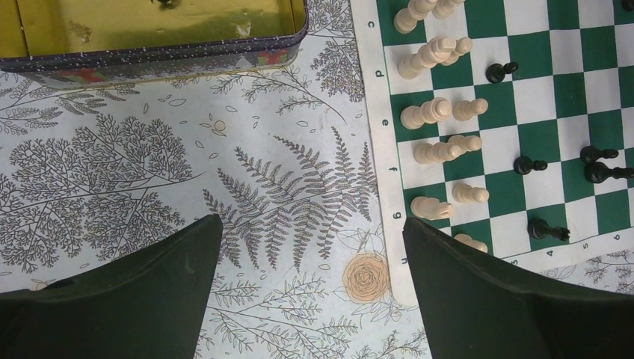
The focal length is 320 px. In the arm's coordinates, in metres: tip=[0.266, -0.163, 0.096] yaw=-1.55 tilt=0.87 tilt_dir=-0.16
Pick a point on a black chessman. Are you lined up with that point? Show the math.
Black chessman: pixel (540, 229)
Going straight down, the gripper lands at: (291, 205)
Gap right in the image ≈ 0.213 m
Gap up in the image ≈ -0.023 m
Image right, in the arm's axes = (cos(yaw), sin(yaw)) = (cos(-1.55), sin(-1.55)) = (0.021, -1.000)
Image up, in the arm's axes = (-sin(yaw), cos(yaw)) = (1.000, 0.021)
Move = gap right × image right + gap up × image up = 0.213 × (0.021, -1.000) + (-0.023) × (1.000, 0.021) = (-0.019, -0.213) m
Target = tip + move = (0.266, -0.163) + (-0.019, -0.213) = (0.247, -0.376) m
Distance to move = √((-0.019)² + (-0.213)²) = 0.214 m
Lined up (within 0.02 m)? 0.214 ≥ 0.02, so no
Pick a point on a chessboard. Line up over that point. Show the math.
Chessboard: pixel (560, 110)
Going straight down, the gripper lands at: (291, 205)
Gap right in the image ≈ 0.235 m
Gap up in the image ≈ 0.080 m
Image right, in the arm's axes = (cos(yaw), sin(yaw)) = (cos(-1.55), sin(-1.55)) = (0.021, -1.000)
Image up, in the arm's axes = (-sin(yaw), cos(yaw)) = (1.000, 0.021)
Move = gap right × image right + gap up × image up = 0.235 × (0.021, -1.000) + 0.080 × (1.000, 0.021) = (0.085, -0.233) m
Target = tip + move = (0.266, -0.163) + (0.085, -0.233) = (0.351, -0.396) m
Distance to move = √(0.085² + (-0.233)²) = 0.248 m
Lined up before moving (within 0.02 m)? 0.248 ≥ 0.02, so no
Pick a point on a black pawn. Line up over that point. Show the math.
Black pawn: pixel (498, 71)
Going straight down, the gripper lands at: (291, 205)
Gap right in the image ≈ 0.165 m
Gap up in the image ≈ 0.107 m
Image right, in the arm's axes = (cos(yaw), sin(yaw)) = (cos(-1.55), sin(-1.55)) = (0.021, -1.000)
Image up, in the arm's axes = (-sin(yaw), cos(yaw)) = (1.000, 0.021)
Move = gap right × image right + gap up × image up = 0.165 × (0.021, -1.000) + 0.107 × (1.000, 0.021) = (0.110, -0.163) m
Target = tip + move = (0.266, -0.163) + (0.110, -0.163) = (0.376, -0.326) m
Distance to move = √(0.110² + (-0.163)²) = 0.197 m
Lined up before moving (within 0.02 m)? 0.197 ≥ 0.02, so no
